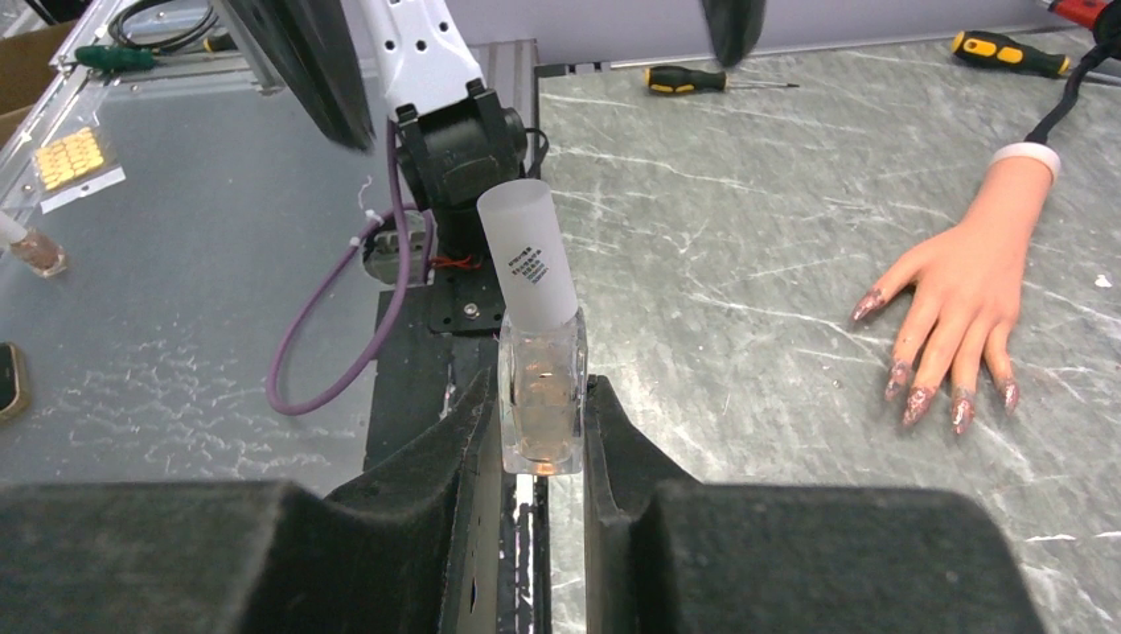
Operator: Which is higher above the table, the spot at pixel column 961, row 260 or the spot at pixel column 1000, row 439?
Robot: spot at pixel column 961, row 260
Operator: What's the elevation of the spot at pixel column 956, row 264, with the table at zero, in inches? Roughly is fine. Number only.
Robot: 1
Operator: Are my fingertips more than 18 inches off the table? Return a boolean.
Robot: false
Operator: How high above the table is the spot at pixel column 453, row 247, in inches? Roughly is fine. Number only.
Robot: 1
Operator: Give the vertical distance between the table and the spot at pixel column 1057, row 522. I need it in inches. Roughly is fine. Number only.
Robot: 0
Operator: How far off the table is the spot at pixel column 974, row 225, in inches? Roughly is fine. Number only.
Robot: 1
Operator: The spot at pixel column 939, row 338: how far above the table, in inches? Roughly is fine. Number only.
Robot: 1
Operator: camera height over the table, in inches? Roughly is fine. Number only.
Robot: 15
